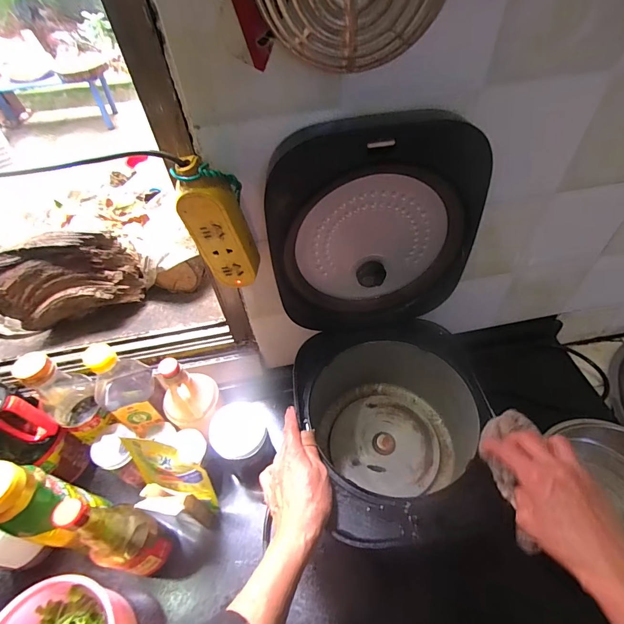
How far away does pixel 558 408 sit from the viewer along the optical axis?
76.4 centimetres

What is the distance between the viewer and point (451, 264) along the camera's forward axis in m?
0.505

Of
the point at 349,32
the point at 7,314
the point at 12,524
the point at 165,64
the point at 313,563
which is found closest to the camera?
the point at 349,32

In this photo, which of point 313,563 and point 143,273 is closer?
point 313,563

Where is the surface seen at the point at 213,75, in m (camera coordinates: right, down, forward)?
(-0.089, -0.213, 0.333)

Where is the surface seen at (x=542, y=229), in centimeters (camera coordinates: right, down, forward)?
(34.5, -12.3, 55.5)

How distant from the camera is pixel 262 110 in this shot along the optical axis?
1.180 feet

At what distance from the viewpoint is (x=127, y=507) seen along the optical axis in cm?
47.4

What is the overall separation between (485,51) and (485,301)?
0.405 m

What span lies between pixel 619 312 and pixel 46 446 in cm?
106.7

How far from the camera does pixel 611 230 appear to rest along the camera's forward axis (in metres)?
0.579

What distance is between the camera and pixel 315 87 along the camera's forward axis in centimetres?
35.3

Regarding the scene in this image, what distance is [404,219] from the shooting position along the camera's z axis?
0.456 metres

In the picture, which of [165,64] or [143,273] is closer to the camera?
[165,64]

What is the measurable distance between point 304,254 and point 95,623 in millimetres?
560

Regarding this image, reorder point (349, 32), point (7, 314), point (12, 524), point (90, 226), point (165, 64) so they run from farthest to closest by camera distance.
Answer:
point (90, 226), point (7, 314), point (12, 524), point (165, 64), point (349, 32)

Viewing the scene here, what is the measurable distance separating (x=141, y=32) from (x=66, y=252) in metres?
0.439

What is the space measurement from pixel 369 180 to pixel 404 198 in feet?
0.171

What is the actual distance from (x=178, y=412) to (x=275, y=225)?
323 mm

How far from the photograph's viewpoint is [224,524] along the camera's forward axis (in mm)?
578

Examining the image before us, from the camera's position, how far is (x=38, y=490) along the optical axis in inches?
17.33

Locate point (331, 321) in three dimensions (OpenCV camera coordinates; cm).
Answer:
(2.8, 1.4, 53.9)

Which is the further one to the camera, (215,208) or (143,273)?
(143,273)
